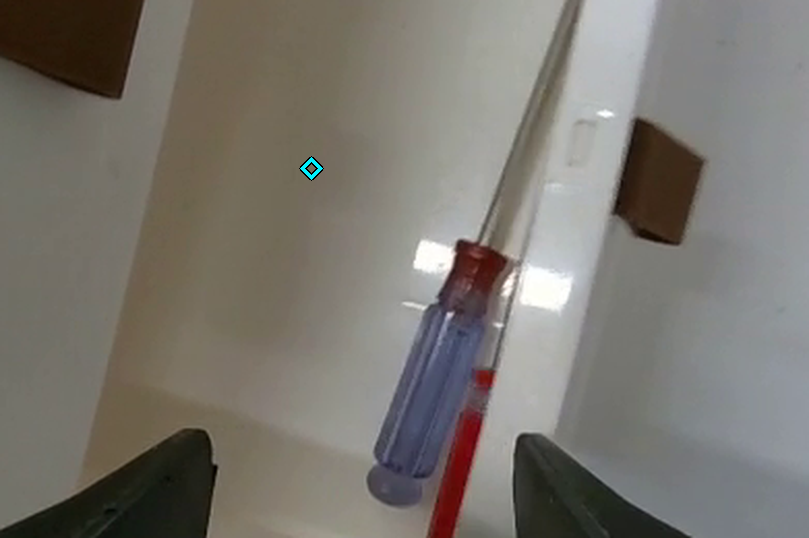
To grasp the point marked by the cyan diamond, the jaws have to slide left.
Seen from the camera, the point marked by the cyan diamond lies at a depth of 24.3cm.
